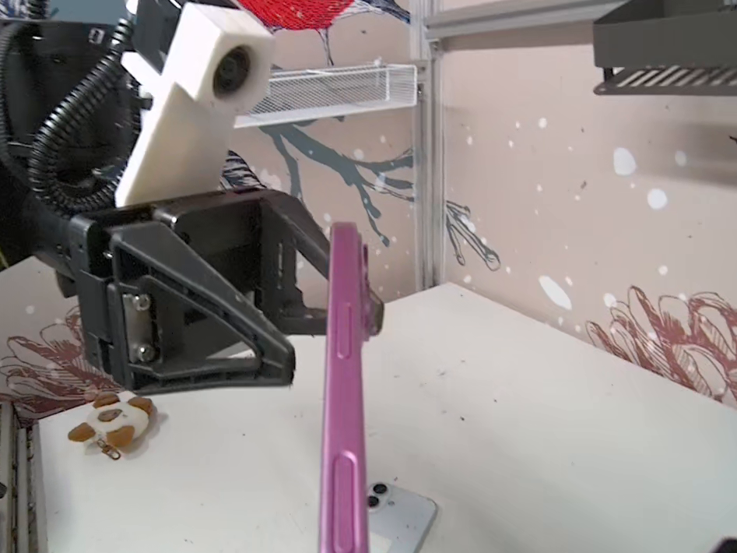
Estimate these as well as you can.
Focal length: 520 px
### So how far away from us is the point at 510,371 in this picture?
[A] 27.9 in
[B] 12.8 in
A

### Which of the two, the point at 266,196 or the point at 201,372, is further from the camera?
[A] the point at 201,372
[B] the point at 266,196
B

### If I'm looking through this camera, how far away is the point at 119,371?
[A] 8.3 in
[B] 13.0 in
A

